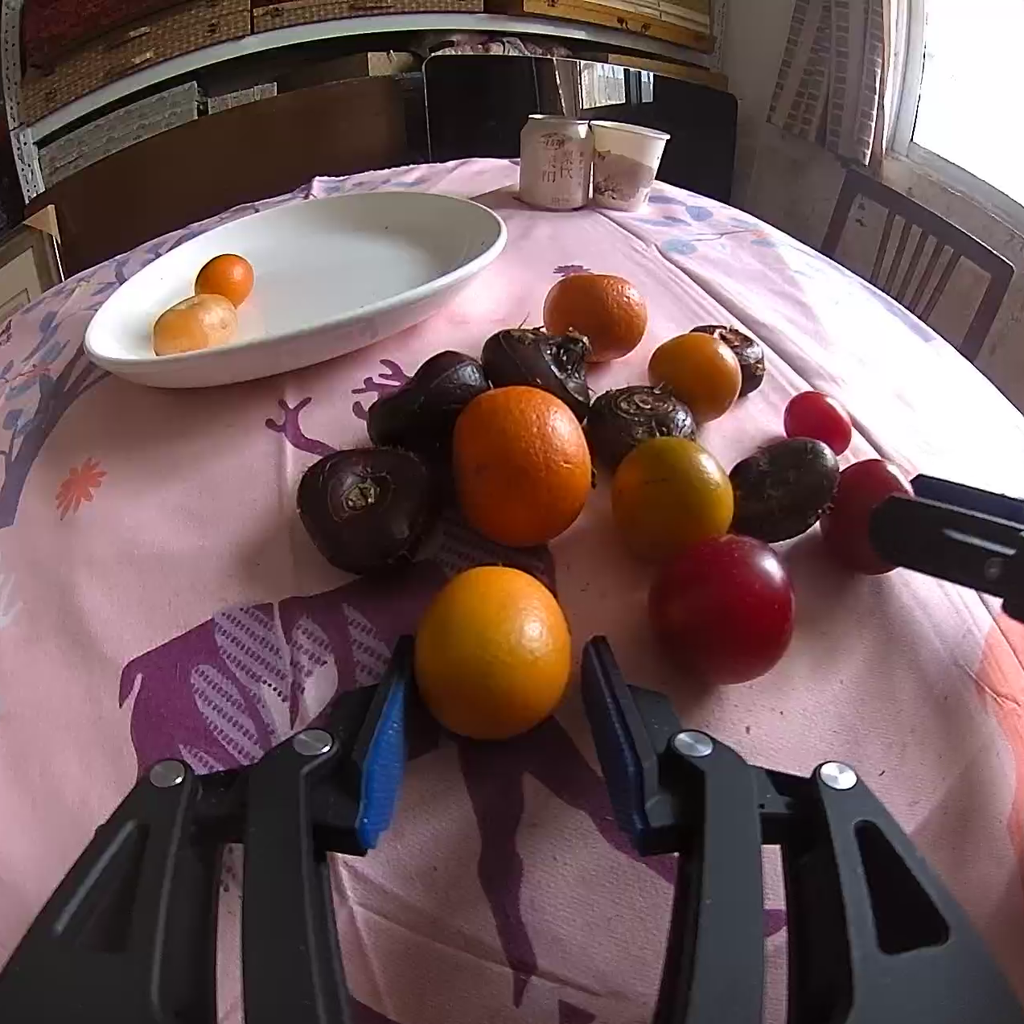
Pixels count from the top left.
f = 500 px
Query: If I tell someone standing where the camera is to look left of the yellow fruit at (670, 491) to find the orange at (491, 647), is that correct advice?
Result: Yes
Query: Which of the yellow fruit at (670, 491) or the orange at (491, 647) would a right-to-left scan of the image pass over second?
Result: The orange
Query: Scrolling through this picture from its upper end, which of the orange at (491, 647) or the yellow fruit at (670, 491) do you come across first?
Result: The yellow fruit
